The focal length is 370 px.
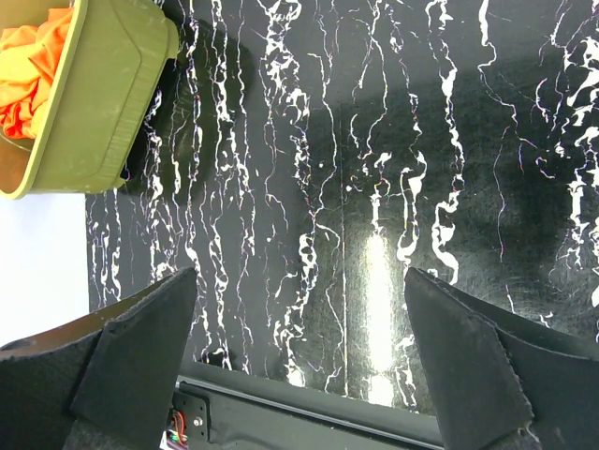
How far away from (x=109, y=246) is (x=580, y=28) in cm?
76.9

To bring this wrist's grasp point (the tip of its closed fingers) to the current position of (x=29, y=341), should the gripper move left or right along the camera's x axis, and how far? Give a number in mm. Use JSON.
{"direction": "left", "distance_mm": 56}

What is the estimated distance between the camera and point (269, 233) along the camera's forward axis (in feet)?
1.67

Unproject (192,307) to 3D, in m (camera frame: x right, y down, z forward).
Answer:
(-0.044, 0.031, 0.144)

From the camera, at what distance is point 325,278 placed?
46.3 centimetres

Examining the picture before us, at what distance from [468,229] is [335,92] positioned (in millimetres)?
226

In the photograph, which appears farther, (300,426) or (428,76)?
(300,426)

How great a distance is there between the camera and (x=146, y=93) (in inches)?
23.57

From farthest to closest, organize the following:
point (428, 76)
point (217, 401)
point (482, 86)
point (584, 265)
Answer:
point (217, 401) → point (428, 76) → point (482, 86) → point (584, 265)

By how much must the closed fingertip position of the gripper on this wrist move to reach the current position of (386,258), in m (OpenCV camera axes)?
(0.097, 0.014, 0.272)

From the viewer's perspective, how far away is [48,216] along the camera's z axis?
29.10 inches

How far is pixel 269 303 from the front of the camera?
1.678 ft

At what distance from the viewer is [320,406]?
478 mm

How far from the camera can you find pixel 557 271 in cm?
33.5

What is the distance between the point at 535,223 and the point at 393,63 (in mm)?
227

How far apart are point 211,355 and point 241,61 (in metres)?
0.45

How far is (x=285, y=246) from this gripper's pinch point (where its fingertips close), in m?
0.34

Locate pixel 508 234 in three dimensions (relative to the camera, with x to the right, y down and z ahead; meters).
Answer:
(0.200, 0.006, 0.355)

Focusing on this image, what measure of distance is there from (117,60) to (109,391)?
569 mm

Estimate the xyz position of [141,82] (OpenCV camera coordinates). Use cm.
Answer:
(-25.7, -23.2, 58.0)

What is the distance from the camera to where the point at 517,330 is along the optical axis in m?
0.08

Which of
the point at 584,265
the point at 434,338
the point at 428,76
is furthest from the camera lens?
the point at 428,76

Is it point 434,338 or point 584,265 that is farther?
point 584,265

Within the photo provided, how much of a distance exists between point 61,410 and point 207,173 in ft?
1.73

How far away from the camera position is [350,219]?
443mm

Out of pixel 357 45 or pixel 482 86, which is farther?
pixel 357 45

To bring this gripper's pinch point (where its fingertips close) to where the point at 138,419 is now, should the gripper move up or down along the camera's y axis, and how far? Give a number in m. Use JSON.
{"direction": "down", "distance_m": 0.032}
